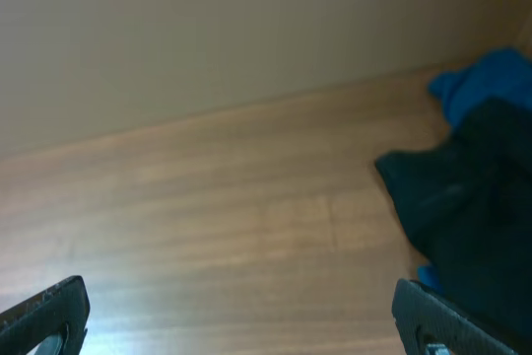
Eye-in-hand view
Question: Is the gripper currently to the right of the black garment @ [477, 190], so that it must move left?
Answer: no

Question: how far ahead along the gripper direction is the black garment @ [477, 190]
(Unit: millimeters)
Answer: 302

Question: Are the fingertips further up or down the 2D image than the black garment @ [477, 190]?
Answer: down

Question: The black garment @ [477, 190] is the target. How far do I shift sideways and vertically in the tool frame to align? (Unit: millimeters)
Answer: right: 301, then down: 119

